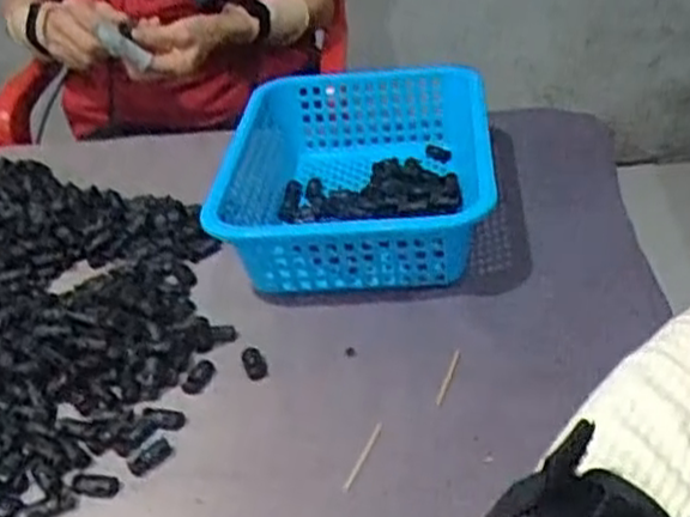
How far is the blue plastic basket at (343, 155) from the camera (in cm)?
76.3
